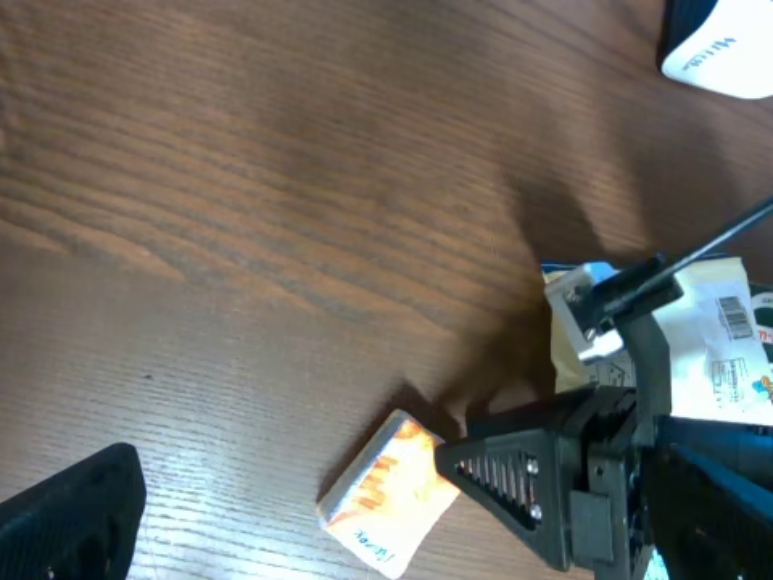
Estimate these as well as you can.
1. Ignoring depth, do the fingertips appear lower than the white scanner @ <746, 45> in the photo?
Yes.
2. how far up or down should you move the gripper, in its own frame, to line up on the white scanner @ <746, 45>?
Move the gripper 68 mm up.
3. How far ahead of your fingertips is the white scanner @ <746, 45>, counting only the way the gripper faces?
263 mm more.
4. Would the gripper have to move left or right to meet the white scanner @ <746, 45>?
From what I can see, right.
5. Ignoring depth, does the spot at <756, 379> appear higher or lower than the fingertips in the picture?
In the picture, the spot at <756, 379> appears higher than the fingertips.
